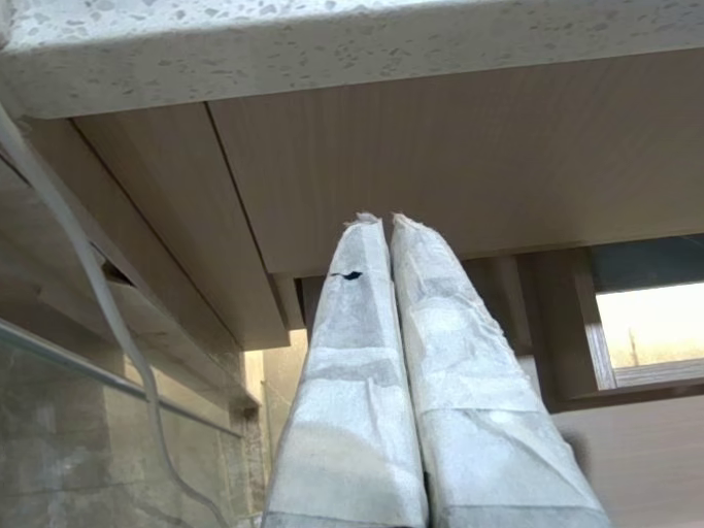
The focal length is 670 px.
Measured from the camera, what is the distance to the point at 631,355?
672 millimetres

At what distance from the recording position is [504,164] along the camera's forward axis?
0.346m

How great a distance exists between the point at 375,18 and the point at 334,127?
4.03 inches

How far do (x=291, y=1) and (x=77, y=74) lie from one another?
0.065 meters

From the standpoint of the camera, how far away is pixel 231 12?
0.585ft

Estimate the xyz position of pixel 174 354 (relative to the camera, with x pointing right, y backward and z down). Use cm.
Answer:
(-13.0, -47.7, 6.5)

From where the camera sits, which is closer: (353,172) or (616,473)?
(353,172)

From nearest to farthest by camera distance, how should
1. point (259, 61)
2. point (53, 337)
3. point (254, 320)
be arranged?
point (259, 61)
point (53, 337)
point (254, 320)

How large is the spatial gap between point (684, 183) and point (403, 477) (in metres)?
0.395

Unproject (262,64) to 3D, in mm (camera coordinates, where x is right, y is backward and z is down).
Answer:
(-27, -198, -59)

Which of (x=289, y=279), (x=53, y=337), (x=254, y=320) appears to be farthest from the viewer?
(x=254, y=320)

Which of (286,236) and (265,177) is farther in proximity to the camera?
(286,236)

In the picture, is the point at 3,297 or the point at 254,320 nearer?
the point at 3,297

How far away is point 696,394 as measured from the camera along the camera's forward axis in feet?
2.173

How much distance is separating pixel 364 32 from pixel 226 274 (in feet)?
0.980

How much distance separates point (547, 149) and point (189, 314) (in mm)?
252

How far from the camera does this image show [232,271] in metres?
0.456

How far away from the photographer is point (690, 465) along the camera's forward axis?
642 mm

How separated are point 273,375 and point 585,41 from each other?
724mm

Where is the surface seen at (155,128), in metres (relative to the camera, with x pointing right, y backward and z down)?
(-0.081, -0.269, -0.055)

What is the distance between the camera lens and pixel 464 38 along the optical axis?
0.652ft

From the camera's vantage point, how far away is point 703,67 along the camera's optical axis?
0.278 meters

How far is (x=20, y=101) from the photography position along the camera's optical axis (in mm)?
195
